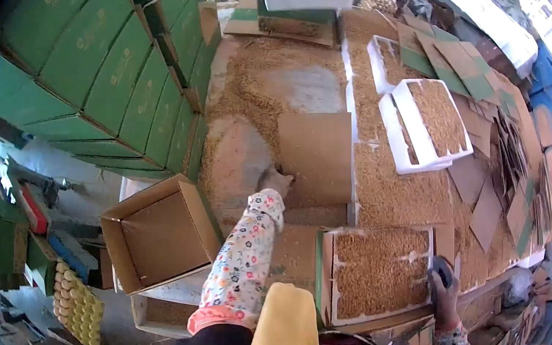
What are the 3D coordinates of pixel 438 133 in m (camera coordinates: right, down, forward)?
(0.406, -0.105, 0.452)

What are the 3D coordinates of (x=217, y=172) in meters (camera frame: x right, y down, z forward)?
(-0.164, 0.001, 0.620)

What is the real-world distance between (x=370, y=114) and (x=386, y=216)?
305 mm

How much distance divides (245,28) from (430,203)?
35.88 inches

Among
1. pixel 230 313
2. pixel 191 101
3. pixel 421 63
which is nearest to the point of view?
pixel 230 313

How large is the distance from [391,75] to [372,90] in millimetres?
85

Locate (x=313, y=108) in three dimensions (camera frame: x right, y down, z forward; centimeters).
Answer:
(11.6, -20.2, 68.7)

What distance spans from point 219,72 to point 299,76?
28.1 cm

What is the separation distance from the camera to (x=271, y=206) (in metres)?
0.42

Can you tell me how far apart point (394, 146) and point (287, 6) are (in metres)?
0.52

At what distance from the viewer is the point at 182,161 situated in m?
0.52

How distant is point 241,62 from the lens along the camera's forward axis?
730 millimetres

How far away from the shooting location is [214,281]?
0.863 feet

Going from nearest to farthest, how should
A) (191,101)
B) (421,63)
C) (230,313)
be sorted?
1. (230,313)
2. (191,101)
3. (421,63)

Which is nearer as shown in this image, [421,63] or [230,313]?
[230,313]

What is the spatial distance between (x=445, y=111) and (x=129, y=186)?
95.9cm

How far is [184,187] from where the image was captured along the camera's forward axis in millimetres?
496

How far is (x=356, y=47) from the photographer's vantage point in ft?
2.32

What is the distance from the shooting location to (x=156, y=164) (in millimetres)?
419

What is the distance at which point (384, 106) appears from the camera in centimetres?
59.5

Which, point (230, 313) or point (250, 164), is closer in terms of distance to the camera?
point (230, 313)

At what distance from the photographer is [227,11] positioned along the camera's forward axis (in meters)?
0.82

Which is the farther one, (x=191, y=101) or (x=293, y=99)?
(x=293, y=99)
